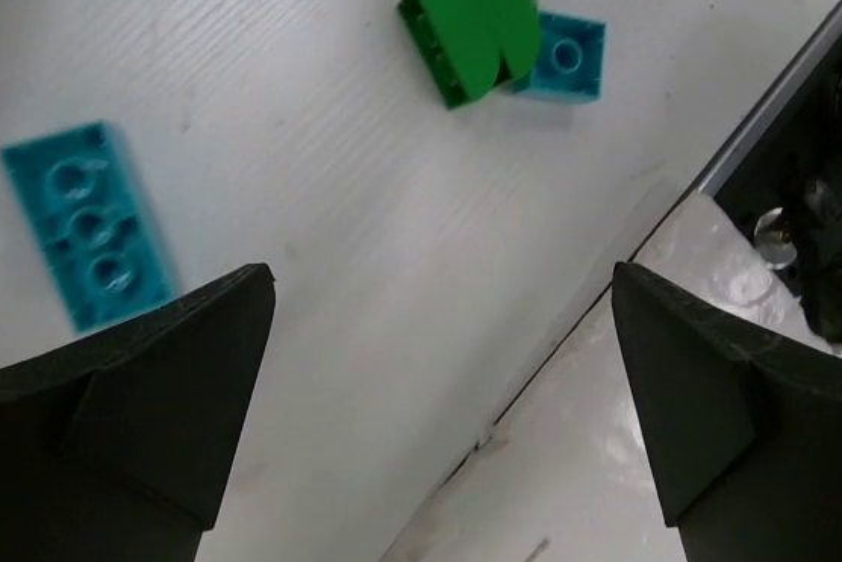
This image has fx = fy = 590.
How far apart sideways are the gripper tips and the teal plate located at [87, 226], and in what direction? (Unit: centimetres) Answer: left: 11.7 centimetres
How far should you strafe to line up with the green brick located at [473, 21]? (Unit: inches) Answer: right: 0.4 inches
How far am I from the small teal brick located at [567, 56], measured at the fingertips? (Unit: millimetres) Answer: about 131 millimetres
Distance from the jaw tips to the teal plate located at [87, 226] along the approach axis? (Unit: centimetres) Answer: about 3.6 centimetres
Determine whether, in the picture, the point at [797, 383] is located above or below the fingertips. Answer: below
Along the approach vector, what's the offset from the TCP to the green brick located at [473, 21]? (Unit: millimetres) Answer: about 106 millimetres
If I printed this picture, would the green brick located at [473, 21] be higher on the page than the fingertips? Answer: yes
